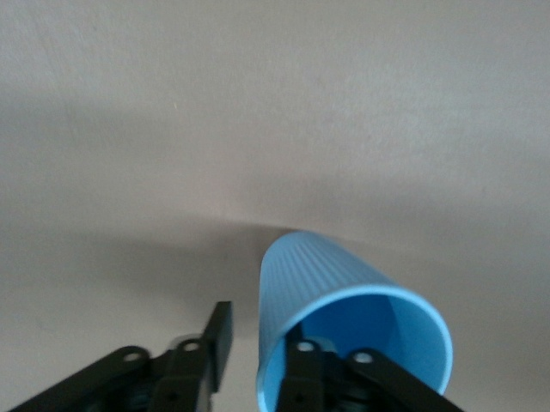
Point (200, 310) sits 8.8 in from the camera.
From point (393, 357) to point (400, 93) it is 6.1 in.
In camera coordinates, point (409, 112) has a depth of 8.3 in.
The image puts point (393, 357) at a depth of 6.7 in.
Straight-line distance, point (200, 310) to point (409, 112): 7.4 in.
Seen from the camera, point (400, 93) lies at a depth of 8.2 in.
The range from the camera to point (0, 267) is 7.7 in.
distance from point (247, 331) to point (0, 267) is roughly 6.2 in
